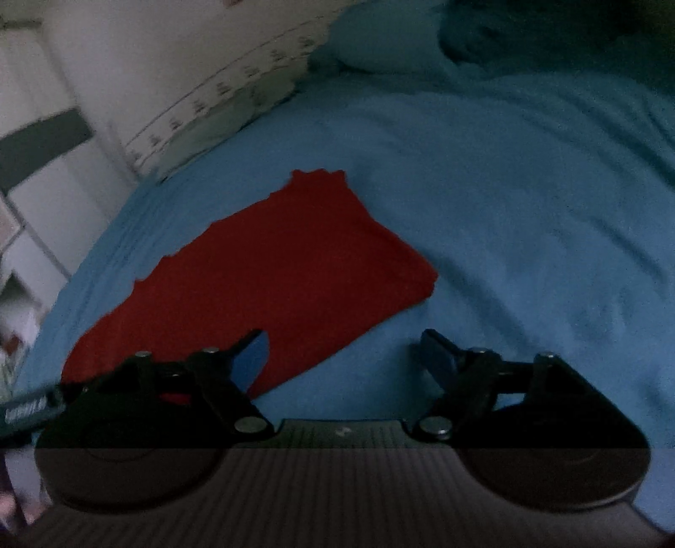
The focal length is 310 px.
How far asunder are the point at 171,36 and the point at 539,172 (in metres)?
1.908

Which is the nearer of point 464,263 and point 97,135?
point 464,263

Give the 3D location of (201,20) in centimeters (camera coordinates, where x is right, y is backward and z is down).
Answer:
(-75.4, -115.4, -135.7)

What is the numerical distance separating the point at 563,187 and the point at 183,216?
623 mm

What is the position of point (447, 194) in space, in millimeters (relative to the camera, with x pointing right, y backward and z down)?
(90, -250, -65)

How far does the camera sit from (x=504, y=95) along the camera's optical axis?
0.325 metres

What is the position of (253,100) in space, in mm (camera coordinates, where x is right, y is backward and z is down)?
(-358, -1119, -702)

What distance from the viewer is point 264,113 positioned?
108.3 cm

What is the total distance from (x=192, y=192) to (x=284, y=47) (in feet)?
3.737

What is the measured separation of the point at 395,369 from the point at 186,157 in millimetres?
1287

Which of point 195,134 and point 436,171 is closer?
point 436,171

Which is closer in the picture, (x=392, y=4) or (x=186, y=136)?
(x=392, y=4)

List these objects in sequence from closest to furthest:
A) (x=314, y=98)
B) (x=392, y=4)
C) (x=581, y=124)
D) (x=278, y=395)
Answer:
(x=278, y=395), (x=581, y=124), (x=392, y=4), (x=314, y=98)

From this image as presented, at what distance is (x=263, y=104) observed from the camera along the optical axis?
1098 millimetres

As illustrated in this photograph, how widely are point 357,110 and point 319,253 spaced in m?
0.409

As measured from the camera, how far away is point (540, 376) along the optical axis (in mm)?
75

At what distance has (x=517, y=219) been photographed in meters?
0.193

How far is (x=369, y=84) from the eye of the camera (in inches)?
25.73

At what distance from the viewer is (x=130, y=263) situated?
1.807 feet

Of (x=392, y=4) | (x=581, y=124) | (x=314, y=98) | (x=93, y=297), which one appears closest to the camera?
(x=581, y=124)

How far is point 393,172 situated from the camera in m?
0.313

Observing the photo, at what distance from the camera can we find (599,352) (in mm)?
109

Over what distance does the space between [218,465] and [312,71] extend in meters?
1.590
